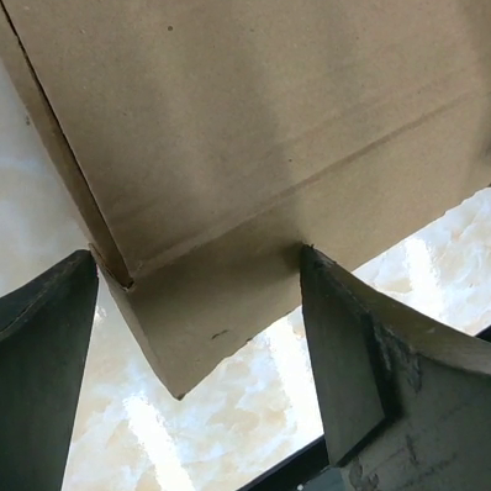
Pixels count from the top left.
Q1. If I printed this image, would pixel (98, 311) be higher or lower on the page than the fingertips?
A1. lower

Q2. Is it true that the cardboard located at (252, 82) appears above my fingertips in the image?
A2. yes

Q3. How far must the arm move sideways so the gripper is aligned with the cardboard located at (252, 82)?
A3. right by 14 mm

